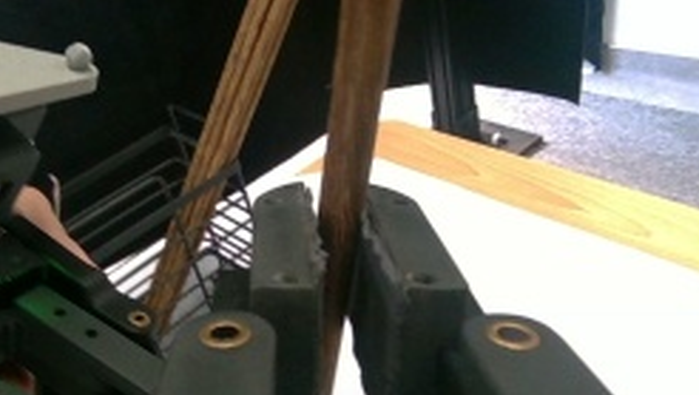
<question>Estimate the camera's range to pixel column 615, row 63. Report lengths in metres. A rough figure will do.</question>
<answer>1.90 metres</answer>
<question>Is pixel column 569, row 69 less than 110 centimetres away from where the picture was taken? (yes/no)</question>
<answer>no</answer>
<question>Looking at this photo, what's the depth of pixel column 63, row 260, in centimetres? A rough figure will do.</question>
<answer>16 centimetres</answer>
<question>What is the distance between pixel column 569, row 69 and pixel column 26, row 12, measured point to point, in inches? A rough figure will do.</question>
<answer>43 inches</answer>
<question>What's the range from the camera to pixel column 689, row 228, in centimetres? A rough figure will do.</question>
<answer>44 centimetres</answer>
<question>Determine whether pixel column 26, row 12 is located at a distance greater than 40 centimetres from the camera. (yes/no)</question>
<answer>yes</answer>
